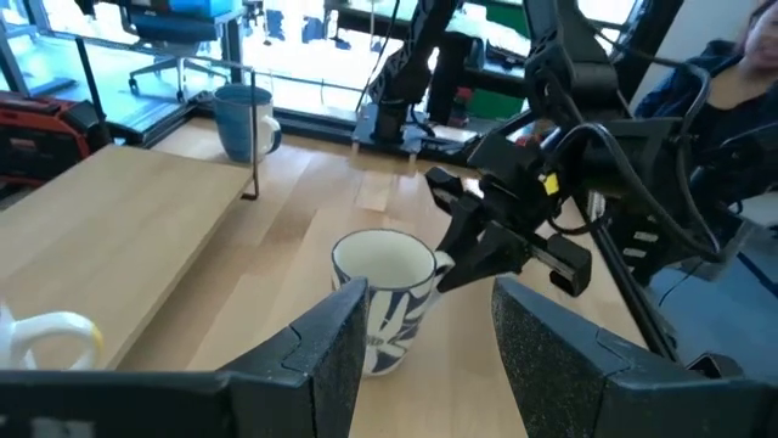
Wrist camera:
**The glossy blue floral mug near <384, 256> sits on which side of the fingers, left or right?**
Left

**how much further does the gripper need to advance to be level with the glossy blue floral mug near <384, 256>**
22.5 centimetres

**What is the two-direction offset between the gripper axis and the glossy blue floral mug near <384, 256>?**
1.8 centimetres to the left and 9.3 centimetres down

